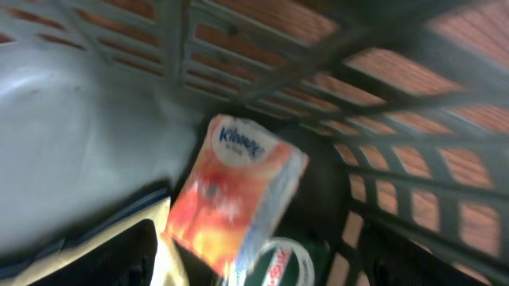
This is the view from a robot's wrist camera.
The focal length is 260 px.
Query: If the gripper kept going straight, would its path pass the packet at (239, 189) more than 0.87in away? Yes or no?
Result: No
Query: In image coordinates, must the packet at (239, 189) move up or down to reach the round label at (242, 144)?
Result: Up
